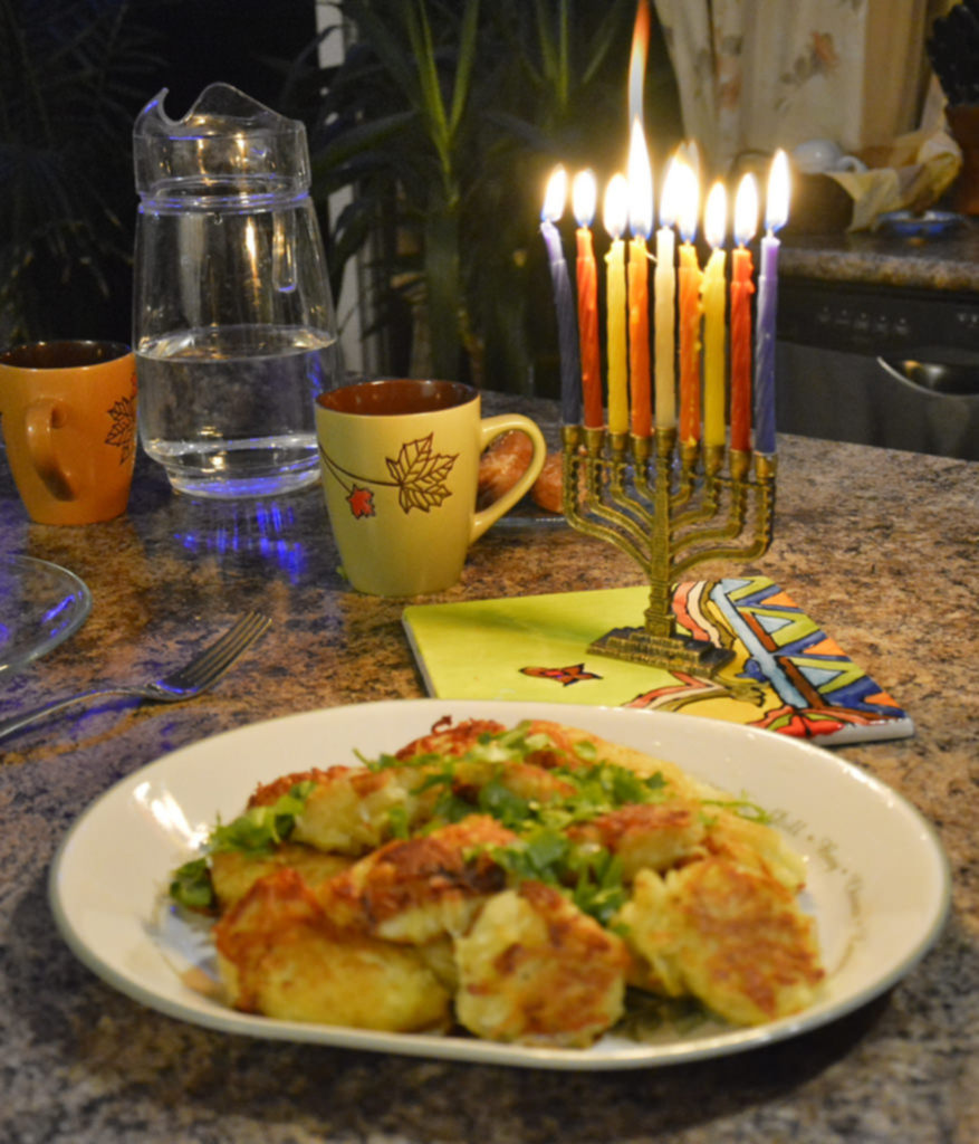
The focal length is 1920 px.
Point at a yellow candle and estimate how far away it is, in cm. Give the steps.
Pixel: (666, 303)
Opposite edges: (662, 427), (673, 159)
Size in pixels = √((673 − 662)² + (427 − 159)²) = 268 px
True size ≈ 12.8 cm
Depth = focal length × true size ÷ size in pixels = 1920 × 12.8 ÷ 268 = 91.7 cm
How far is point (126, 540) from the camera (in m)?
1.176
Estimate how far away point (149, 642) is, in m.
1.005
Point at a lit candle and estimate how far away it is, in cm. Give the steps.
Pixel: (639, 279)
Opposite edges: (636, 120), (641, 435)
Size in pixels = √((641 − 636)² + (435 − 120)²) = 315 px
True size ≈ 15.2 cm
Depth = focal length × true size ÷ size in pixels = 1920 × 15.2 ÷ 315 = 92.6 cm
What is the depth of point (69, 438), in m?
1.162
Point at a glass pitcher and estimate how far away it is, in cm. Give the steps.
Pixel: (229, 296)
Opposite edges: (216, 84), (242, 495)
Size in pixels = √((242 − 216)² + (495 − 84)²) = 412 px
True size ≈ 26.3 cm
Depth = focal length × true size ÷ size in pixels = 1920 × 26.3 ÷ 412 = 122.6 cm
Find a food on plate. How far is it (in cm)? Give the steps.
Pixel: (505, 889)
Opposite edges: (175, 885), (797, 898)
Size in pixels = √((797 − 175)² + (898 − 885)²) = 622 px
True size ≈ 21.6 cm
Depth = focal length × true size ÷ size in pixels = 1920 × 21.6 ÷ 622 = 66.7 cm
